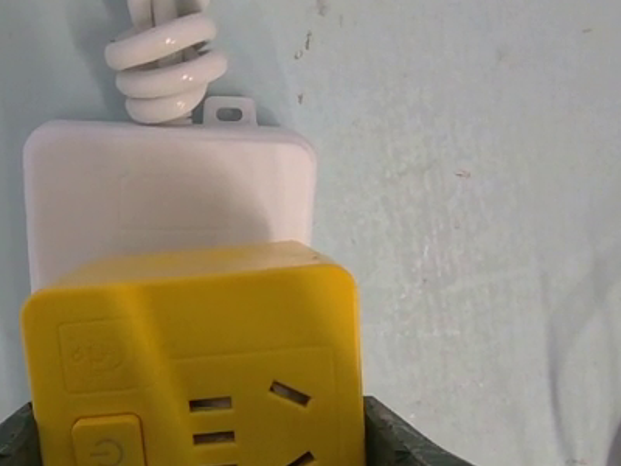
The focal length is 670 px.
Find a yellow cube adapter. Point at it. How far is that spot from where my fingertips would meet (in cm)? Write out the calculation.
Where the fingertips would meet: at (214, 413), depth ≈ 14.9 cm
Yellow cube adapter: at (191, 345), depth ≈ 11.3 cm
Forward = object depth - fingertip depth = 11.3 - 14.9 = -3.6 cm
Right of the fingertips ≈ -0.4 cm
Down from the fingertips ≈ -1.6 cm
Distance = √(forward² + right² + down²) = √((-3.6)² + (-0.4)² + (-1.6)²) = 4.0 cm
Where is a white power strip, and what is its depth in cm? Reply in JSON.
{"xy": [137, 190], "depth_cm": 17.5}
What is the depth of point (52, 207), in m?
0.175
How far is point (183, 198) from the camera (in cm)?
17.7
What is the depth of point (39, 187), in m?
0.173
